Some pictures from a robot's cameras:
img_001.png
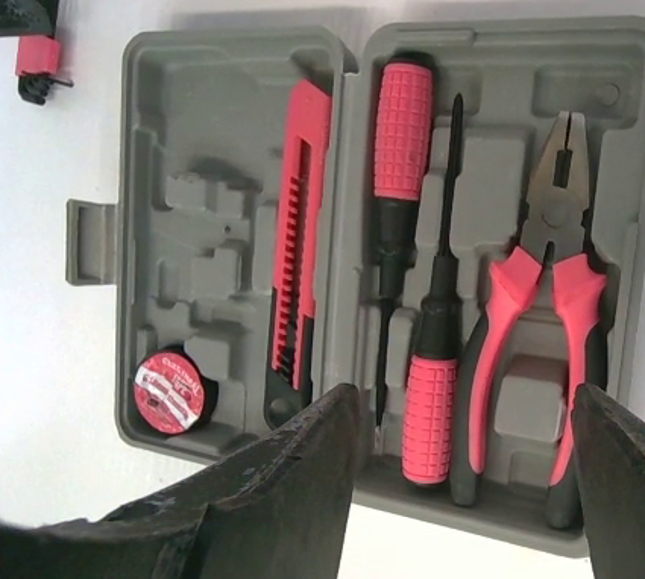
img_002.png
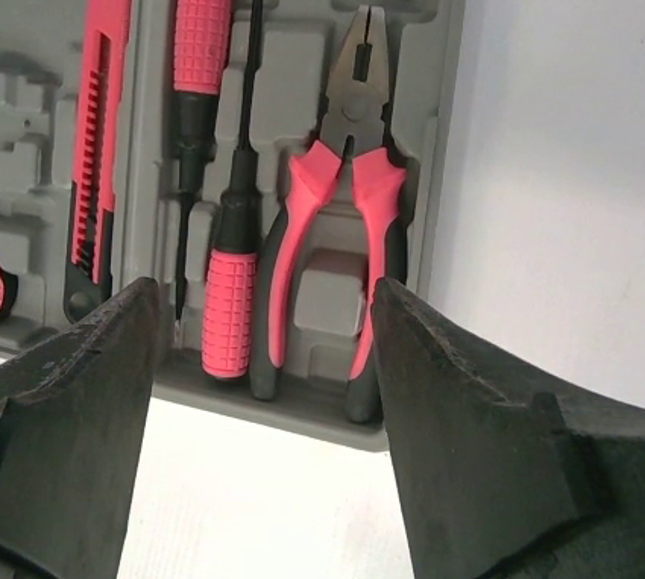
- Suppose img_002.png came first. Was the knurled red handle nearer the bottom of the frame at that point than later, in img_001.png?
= no
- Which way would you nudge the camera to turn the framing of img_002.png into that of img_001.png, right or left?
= left
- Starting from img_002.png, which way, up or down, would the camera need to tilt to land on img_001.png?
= up
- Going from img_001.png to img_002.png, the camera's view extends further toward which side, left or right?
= right
